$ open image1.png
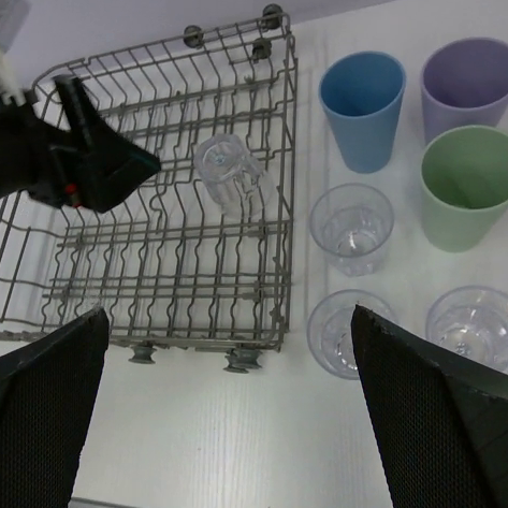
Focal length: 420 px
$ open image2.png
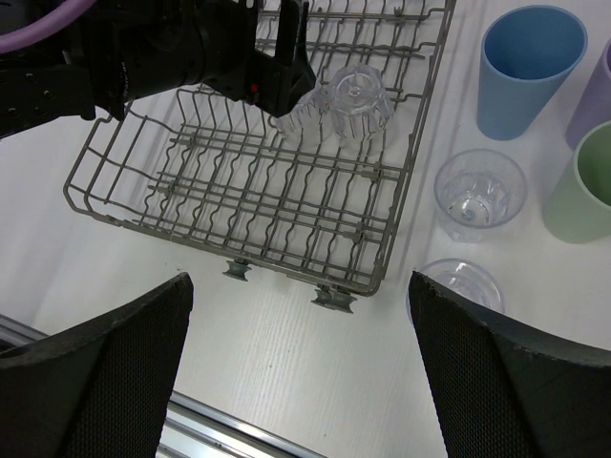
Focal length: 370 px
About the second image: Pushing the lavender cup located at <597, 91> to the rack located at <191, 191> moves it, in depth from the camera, farther
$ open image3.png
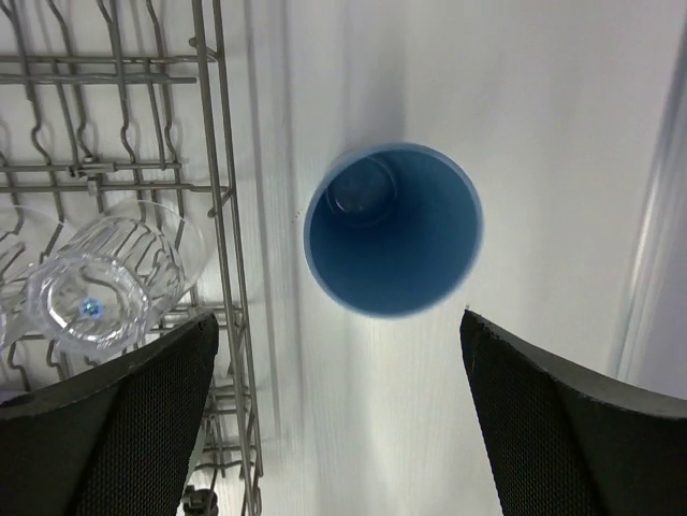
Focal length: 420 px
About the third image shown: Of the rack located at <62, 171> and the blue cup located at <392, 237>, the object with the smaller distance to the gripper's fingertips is the blue cup.
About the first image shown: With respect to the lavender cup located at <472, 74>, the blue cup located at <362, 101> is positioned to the left in the frame.
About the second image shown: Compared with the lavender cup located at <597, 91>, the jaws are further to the left in the image.
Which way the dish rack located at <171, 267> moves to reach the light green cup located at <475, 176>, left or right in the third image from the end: right.
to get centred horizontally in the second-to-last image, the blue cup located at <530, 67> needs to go left.
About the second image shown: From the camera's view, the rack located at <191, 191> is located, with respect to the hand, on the left.
